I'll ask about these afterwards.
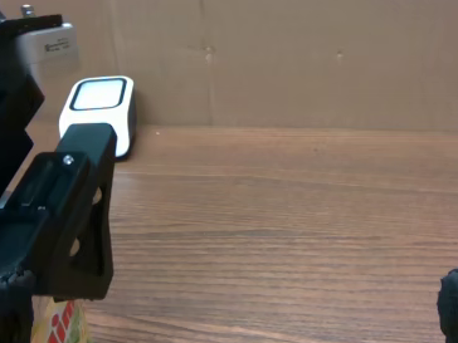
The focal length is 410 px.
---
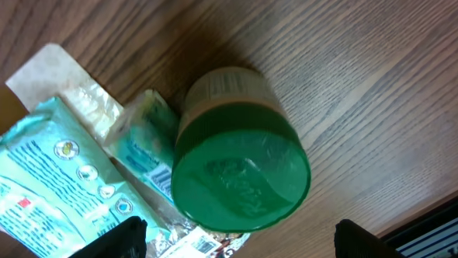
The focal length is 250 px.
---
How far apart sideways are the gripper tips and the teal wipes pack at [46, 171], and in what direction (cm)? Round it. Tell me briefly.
From here, 12 cm to the left.
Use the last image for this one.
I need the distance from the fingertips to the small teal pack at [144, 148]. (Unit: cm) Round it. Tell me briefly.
approx 7 cm
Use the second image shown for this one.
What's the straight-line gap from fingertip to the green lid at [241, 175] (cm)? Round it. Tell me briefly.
roughly 3 cm
